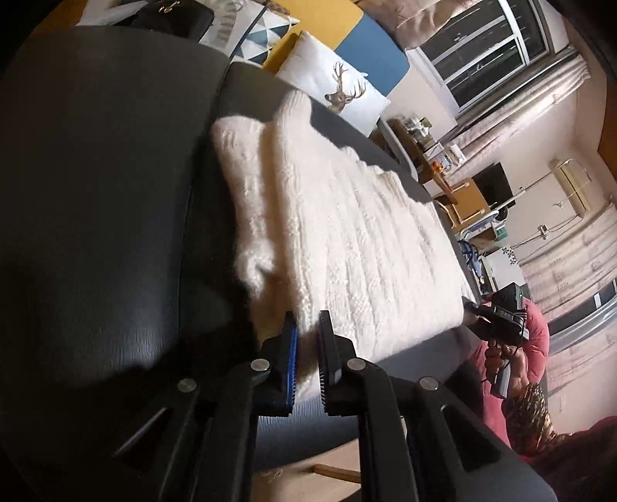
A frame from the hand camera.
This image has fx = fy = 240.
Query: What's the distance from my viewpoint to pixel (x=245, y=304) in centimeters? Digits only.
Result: 14.5
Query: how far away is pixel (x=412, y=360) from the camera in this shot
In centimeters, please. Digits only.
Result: 24.6
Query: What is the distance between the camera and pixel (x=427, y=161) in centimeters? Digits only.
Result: 114.0
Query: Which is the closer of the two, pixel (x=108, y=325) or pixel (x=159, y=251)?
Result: pixel (x=108, y=325)
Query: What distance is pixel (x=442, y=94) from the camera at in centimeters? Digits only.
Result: 116.6
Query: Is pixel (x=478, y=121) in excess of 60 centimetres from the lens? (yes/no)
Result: yes
